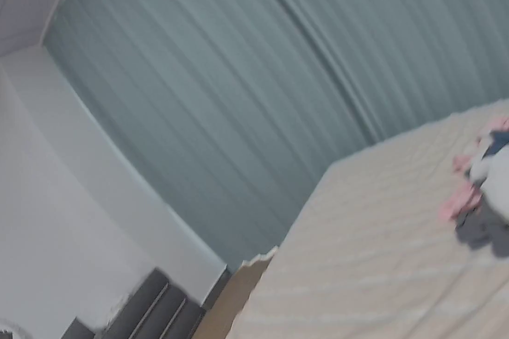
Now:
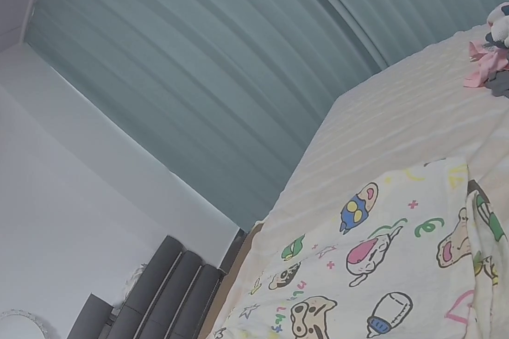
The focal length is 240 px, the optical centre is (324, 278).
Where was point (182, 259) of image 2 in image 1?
[166, 293]
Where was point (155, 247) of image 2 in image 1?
[141, 277]
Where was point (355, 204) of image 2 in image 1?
out of view
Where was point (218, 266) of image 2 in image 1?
[201, 303]
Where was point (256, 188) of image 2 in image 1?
[247, 232]
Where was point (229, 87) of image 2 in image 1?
[231, 136]
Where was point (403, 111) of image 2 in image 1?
[378, 225]
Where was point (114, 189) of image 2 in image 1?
[110, 216]
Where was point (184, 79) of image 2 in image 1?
[190, 121]
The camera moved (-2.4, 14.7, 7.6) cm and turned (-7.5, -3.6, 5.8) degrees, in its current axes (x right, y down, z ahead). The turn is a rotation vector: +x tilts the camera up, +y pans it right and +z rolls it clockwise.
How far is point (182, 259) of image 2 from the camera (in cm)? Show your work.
Same point in image 1: (166, 293)
Lens distortion: too large to triangulate
Estimated depth ≈ 161.9 cm
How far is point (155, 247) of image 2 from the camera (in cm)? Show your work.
Same point in image 1: (141, 277)
Lens distortion: too large to triangulate
Estimated depth ≈ 152.7 cm
